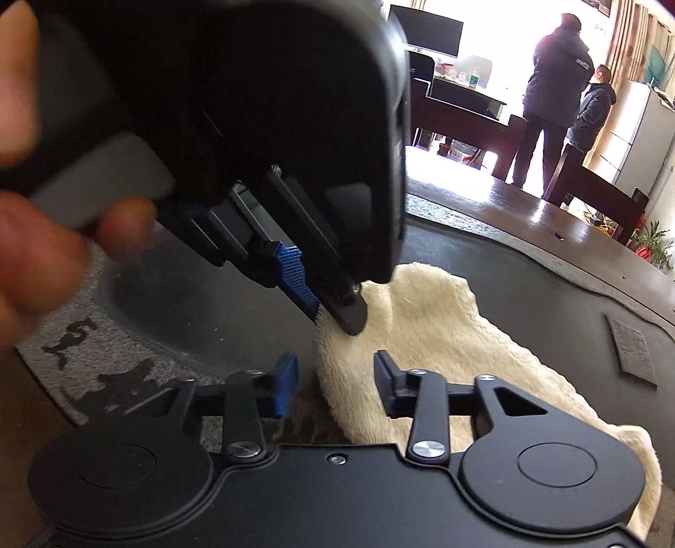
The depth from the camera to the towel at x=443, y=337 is 21.8cm.
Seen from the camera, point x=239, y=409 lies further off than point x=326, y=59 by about 2.8cm.
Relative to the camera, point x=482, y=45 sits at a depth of 191.9cm.
